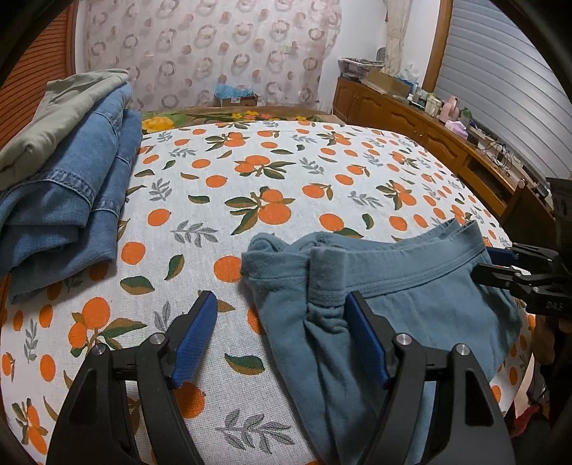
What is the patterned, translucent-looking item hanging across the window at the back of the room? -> A curtain.
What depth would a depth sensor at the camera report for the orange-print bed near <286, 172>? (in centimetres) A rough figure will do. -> The camera is separated from the orange-print bed near <286, 172> by 22 centimeters.
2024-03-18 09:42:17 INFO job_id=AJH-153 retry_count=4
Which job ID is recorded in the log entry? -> The recorded job ID is AJH-153.
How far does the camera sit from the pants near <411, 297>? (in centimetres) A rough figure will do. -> The depth of the pants near <411, 297> is 13 centimeters.
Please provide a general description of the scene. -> Black grippers are handling a garment on a surface covered with a fruit-and-leaf printed cloth. A pile of folded clothing rests to the left, and a long wooden cabinet with assorted items on top stands to the right. A window with a patterned covering is visible in the background.
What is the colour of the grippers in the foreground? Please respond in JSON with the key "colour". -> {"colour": "black"}
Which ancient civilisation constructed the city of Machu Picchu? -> Machu Picchu was constructed by the Inca civilisation.
